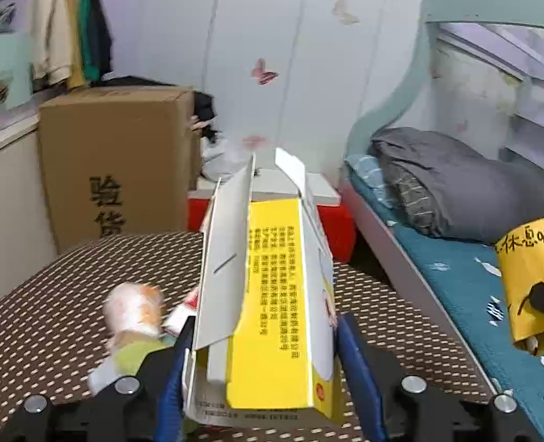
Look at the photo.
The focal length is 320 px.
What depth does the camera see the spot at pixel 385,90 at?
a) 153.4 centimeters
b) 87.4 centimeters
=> a) 153.4 centimeters
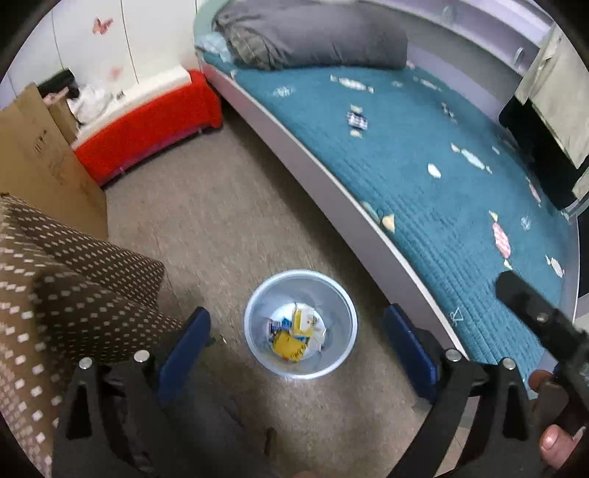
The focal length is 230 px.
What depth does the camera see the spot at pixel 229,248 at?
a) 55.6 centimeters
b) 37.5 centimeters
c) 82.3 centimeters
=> c) 82.3 centimeters
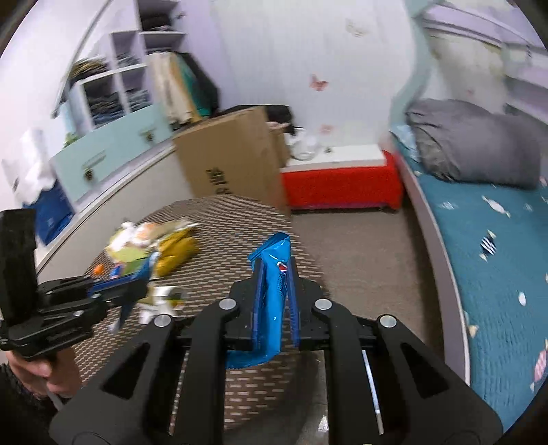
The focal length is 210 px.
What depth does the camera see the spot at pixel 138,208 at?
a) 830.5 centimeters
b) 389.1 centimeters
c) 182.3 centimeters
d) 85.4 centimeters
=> d) 85.4 centimeters
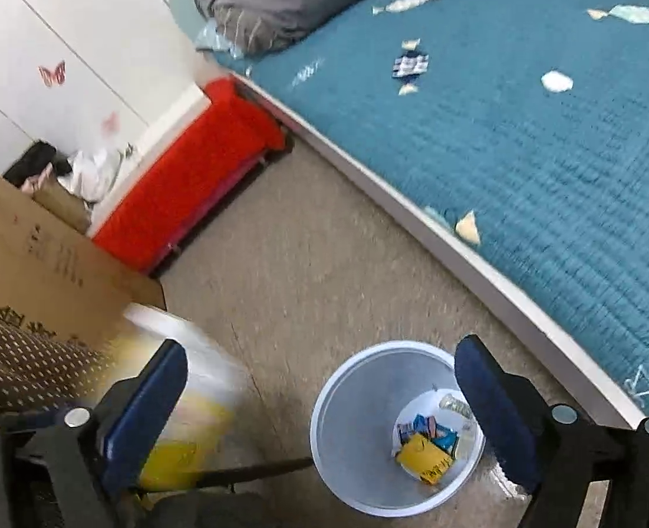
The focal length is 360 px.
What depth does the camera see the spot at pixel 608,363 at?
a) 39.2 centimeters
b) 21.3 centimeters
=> b) 21.3 centimeters
